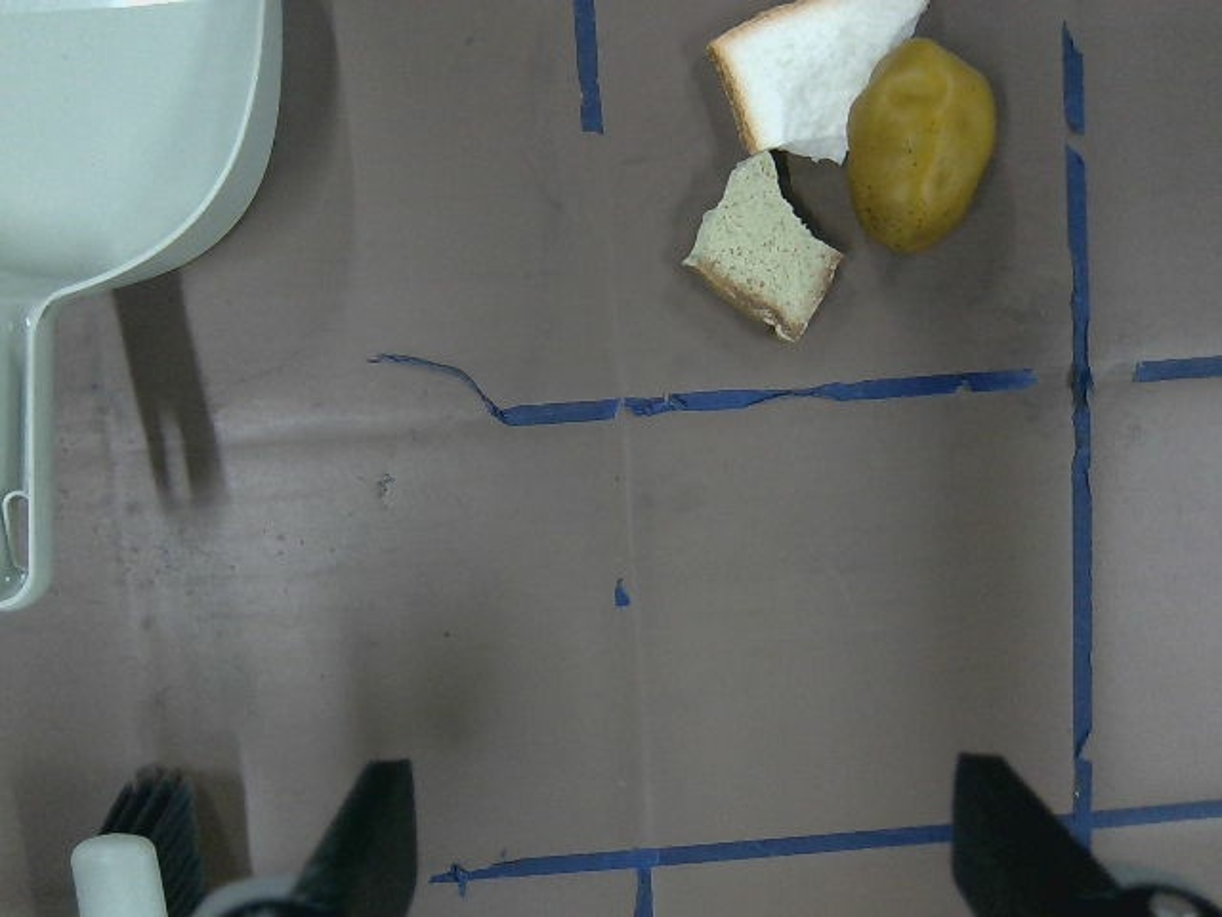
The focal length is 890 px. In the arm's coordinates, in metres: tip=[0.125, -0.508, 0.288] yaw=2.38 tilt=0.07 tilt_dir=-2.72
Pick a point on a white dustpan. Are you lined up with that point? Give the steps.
White dustpan: pixel (138, 104)
Where the gripper would land: (624, 547)
Offset right in the image ≈ -0.228 m
Offset up in the image ≈ 0.223 m
Image right, in the arm's axes = (cos(yaw), sin(yaw)) = (cos(2.38), sin(2.38)) = (-0.724, 0.690)
Image up, in the arm's axes = (-sin(yaw), cos(yaw)) = (-0.690, -0.724)
Move = offset right × image right + offset up × image up = -0.228 × (-0.724, 0.690) + 0.223 × (-0.690, -0.724) = (0.011, -0.319) m
Target = tip + move = (0.125, -0.508) + (0.011, -0.319) = (0.136, -0.827) m
Distance to move = √(0.011² + (-0.319)²) = 0.319 m
Lined up (within 0.02 m)? 0.319 ≥ 0.02, so no
